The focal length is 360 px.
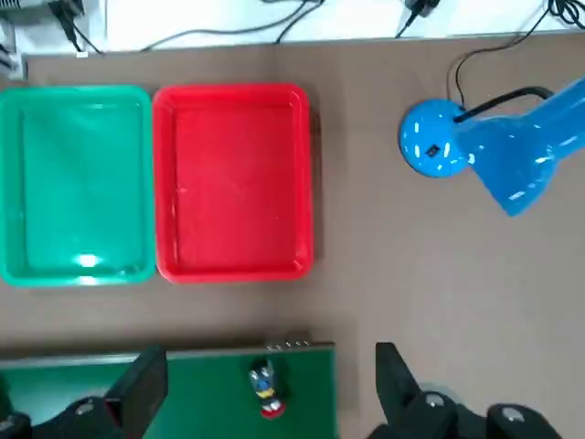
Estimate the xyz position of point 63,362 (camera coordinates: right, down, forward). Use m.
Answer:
(-0.359, 0.221, 0.547)

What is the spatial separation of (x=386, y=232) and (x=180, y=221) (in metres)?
0.36

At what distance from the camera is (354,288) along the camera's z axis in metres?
0.63

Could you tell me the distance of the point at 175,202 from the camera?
2.035 ft

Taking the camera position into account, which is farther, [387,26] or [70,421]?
[387,26]

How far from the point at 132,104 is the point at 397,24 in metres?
0.49

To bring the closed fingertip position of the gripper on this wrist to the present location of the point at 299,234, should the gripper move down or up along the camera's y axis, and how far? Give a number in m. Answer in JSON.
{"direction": "up", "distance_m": 0.031}

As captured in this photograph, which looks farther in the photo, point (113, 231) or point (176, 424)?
point (113, 231)

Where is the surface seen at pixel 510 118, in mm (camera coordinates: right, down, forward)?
(205, -97, 332)

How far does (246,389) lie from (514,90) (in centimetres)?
70.1

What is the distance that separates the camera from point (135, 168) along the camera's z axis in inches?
24.32

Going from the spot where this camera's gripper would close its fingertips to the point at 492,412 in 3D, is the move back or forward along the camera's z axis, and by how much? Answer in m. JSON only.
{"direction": "back", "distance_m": 0.065}

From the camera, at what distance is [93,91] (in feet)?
1.93

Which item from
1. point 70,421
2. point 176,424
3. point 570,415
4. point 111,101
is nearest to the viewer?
point 70,421

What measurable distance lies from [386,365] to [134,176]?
60.0cm

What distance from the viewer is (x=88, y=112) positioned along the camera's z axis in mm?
615

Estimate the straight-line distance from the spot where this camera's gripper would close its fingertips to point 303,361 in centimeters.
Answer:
44.1

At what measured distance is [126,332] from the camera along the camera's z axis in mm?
620

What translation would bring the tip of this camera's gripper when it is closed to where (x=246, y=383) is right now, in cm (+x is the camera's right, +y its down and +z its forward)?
(-6.7, 20.4, 40.5)

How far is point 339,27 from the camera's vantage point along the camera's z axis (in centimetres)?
63.1

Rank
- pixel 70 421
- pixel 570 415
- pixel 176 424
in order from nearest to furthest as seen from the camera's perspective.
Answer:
pixel 70 421
pixel 176 424
pixel 570 415

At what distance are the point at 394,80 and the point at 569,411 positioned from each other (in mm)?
681

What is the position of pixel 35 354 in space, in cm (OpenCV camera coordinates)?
(-45.3, 23.4, 61.6)

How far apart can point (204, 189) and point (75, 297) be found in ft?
0.97

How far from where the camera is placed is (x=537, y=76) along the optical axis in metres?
0.64

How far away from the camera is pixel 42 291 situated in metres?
0.62

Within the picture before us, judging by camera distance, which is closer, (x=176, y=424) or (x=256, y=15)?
(x=176, y=424)
